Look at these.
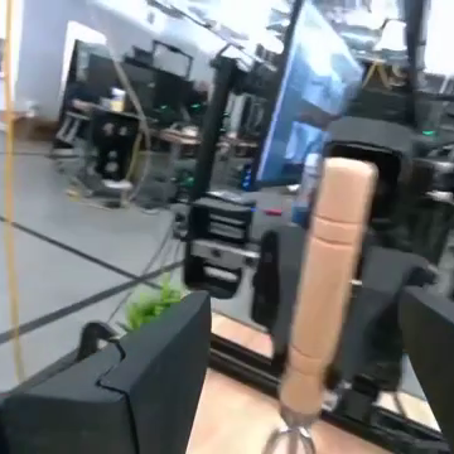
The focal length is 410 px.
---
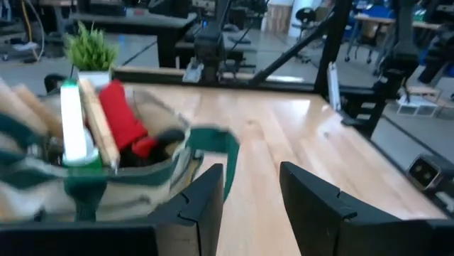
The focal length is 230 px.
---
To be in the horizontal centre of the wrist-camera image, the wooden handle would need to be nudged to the right.
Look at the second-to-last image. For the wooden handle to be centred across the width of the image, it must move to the left.
